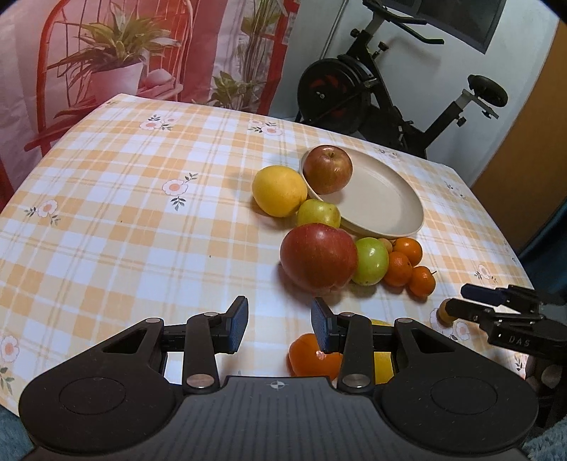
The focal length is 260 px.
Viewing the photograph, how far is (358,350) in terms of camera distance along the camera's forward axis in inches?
2.98

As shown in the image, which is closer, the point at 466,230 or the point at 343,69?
the point at 466,230

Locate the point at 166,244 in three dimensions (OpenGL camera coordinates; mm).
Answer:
(-108, -5, -244)

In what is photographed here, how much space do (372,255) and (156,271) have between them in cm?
20.3

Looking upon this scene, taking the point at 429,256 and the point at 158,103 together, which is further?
the point at 158,103

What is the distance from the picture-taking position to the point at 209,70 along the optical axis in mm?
675

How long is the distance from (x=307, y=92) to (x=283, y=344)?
152.7 centimetres

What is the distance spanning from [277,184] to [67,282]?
0.23m

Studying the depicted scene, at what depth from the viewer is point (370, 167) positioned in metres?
0.42

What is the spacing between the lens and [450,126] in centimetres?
114.6

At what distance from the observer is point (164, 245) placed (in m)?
0.24

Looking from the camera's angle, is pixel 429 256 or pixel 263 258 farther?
pixel 429 256

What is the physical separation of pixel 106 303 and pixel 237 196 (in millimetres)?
191

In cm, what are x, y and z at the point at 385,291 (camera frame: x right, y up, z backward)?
(11.8, -5.6, -27.1)

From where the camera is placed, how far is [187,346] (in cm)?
7.8

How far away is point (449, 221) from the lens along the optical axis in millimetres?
408

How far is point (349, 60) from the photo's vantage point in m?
1.11

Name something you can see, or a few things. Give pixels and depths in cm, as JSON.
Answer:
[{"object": "orange", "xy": [308, 356], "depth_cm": 17.7}]
